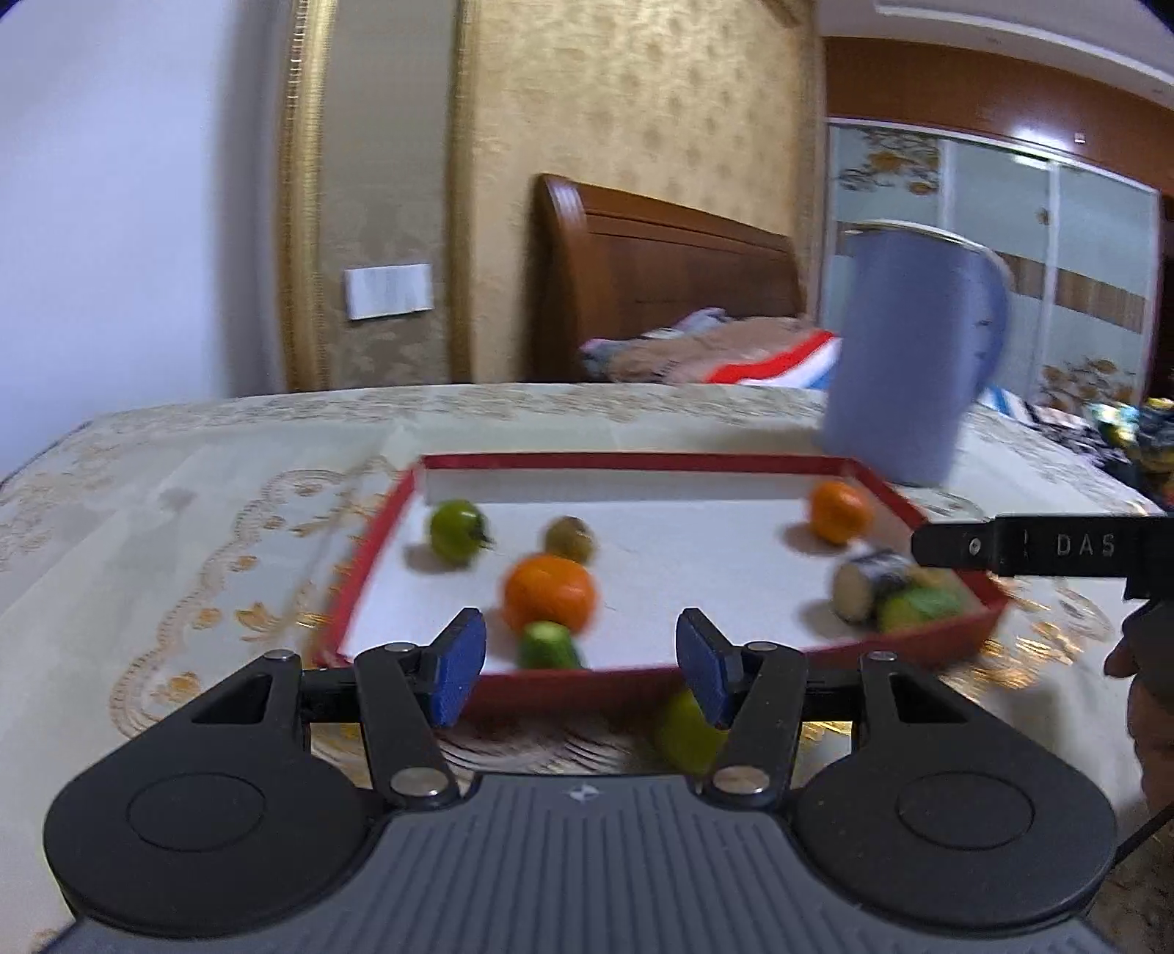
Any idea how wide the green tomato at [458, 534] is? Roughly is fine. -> 3 cm
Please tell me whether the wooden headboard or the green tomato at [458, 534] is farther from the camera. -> the wooden headboard
